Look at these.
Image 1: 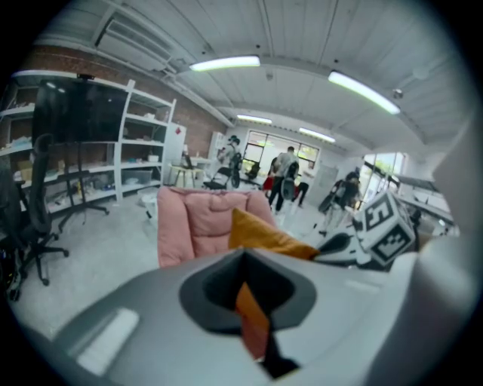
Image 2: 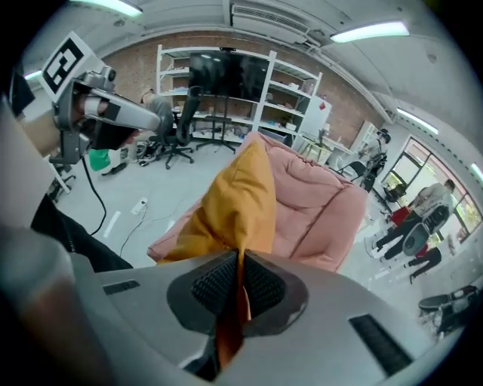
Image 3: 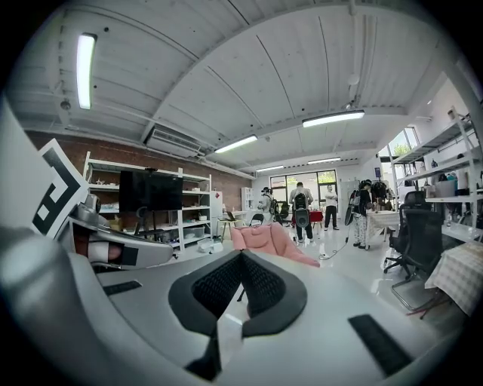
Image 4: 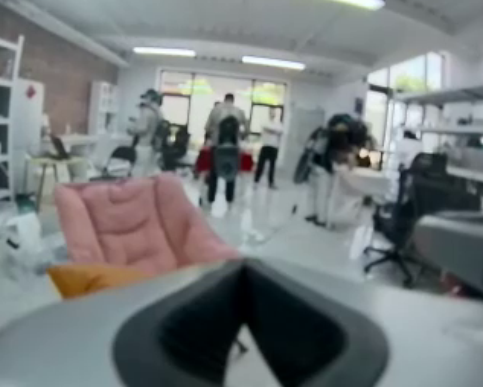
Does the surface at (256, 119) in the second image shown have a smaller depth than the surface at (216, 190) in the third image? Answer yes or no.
Yes.
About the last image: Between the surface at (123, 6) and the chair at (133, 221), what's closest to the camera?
The chair at (133, 221).
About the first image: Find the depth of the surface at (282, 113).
2.86 metres.
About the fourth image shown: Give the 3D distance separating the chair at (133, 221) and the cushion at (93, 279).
0.55 metres.
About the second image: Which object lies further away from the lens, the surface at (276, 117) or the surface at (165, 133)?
The surface at (276, 117).
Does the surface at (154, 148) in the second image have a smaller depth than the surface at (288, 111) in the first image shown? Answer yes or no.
Yes.
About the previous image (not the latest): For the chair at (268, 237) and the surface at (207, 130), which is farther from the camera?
The surface at (207, 130).
